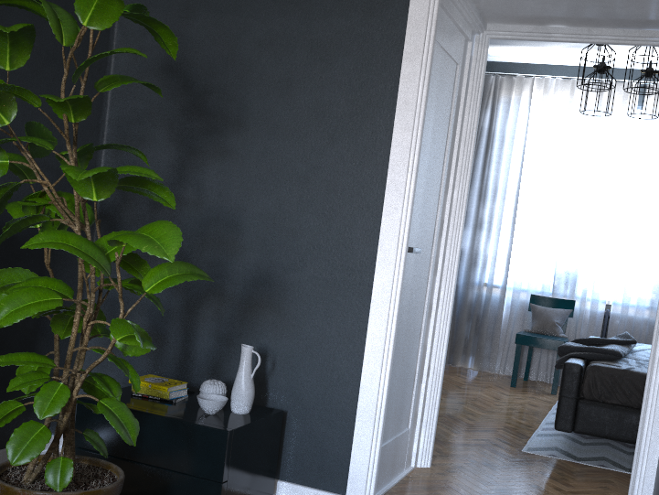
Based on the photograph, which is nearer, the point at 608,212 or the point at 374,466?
the point at 374,466

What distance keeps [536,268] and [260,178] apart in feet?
15.0

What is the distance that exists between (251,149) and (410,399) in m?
1.41

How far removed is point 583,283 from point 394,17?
465cm

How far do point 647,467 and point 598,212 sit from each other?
15.5ft

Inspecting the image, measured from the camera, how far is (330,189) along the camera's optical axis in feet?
10.8

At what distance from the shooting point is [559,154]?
739 cm

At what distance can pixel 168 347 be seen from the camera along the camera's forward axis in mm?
3565

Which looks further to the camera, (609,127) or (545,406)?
(609,127)

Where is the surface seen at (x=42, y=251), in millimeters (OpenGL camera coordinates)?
(-1190, -18, -3435)

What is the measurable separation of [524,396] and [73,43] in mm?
4996

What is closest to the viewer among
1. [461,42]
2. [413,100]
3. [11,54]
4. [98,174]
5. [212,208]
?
[98,174]

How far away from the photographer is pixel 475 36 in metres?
4.01

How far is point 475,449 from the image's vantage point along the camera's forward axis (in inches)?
179

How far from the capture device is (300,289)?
334 centimetres

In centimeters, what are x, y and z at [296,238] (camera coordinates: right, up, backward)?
(-13, 4, -335)

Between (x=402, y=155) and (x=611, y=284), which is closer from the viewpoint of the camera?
(x=402, y=155)

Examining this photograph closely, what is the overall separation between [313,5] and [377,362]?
146 cm

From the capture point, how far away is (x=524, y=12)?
12.2ft

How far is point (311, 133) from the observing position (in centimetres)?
334

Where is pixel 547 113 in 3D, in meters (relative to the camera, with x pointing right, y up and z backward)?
(2.00, 1.22, -7.45)

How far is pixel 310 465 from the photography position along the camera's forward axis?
3299 mm

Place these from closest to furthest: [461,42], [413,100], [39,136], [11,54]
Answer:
[11,54] → [39,136] → [413,100] → [461,42]
